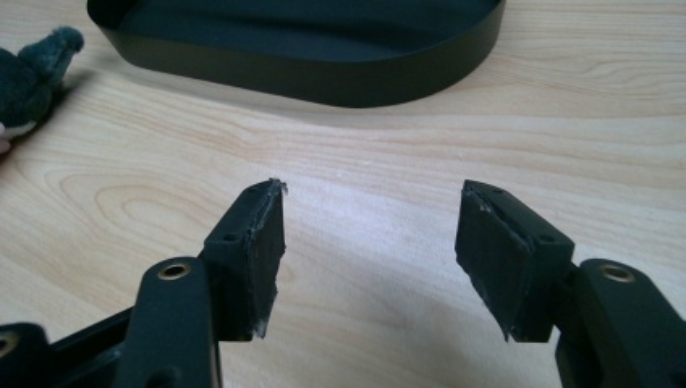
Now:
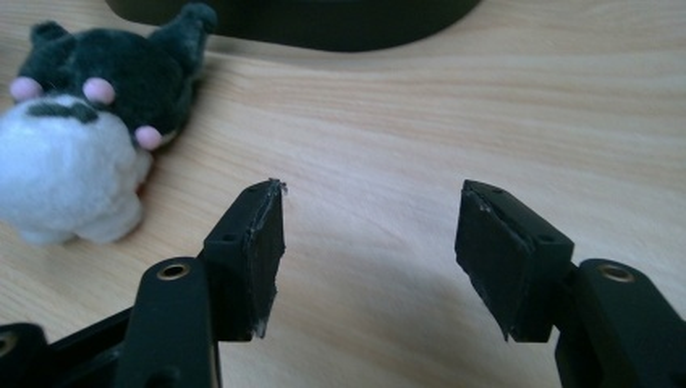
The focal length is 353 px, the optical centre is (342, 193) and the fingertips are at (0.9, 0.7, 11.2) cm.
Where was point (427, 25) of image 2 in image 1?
[433, 82]
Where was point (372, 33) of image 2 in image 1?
[377, 90]
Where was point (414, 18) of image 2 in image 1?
[420, 77]
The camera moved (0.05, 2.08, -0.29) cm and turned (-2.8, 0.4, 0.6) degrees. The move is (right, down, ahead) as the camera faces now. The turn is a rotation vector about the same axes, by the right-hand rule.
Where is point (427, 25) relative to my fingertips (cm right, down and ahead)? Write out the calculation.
In image 1: (433, 82)
Lens distortion: small
With the camera's turn undone = (433, 82) rotated by (2.8, -0.4, -0.6) degrees = (431, 62)
Shift in y = 62 − 25 = 37 px
Pixels from centre = 62 − 193 = -131 px
Depth = (focal length × move down − pixels from centre × move ahead) ÷ shift = (353 × 2.08 − (-131) × (-0.29)) ÷ 37 = (734.24 − 37.99) ÷ 37 = 696.25 ÷ 37 = 18.8 cm
Right of the camera ≈ 4.6 cm
Down from the camera ≈ -9.1 cm
Offset = (right, down, depth) − fingertips = (4.6, -9.1, 18.8) − (0.9, 0.7, 11.2) = (3.7, -9.8, 7.6) cm
Between the fingers? no
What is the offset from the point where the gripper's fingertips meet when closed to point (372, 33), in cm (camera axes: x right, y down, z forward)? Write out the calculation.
In image 1: (377, 90)
Lens distortion: small
With the camera's turn undone = (377, 90) rotated by (2.8, -0.4, -0.6) degrees = (374, 71)
Shift in y = 71 − 33 = 38 px
Pixels from centre = 71 − 193 = -122 px
Depth = (focal length × move down − pixels from centre × move ahead) ÷ shift = (353 × 2.08 − (-122) × (-0.29)) ÷ 38 = (734.24 − 35.38) ÷ 38 = 698.86 ÷ 38 = 18.4 cm
Right of the camera = (x − centre x) × depth ÷ focal length = (372 − 342) × 18.4 ÷ 353 = 1.6 cm
Down from the camera = (y − centre y) × depth ÷ focal length = (33 − 193) × 18.4 ÷ 353 = -8.3 cm
Offset = (right, down, depth) − fingertips = (1.6, -8.3, 18.4) − (0.9, 0.7, 11.2) = (0.7, -9.0, 7.2) cm
Between the fingers? no
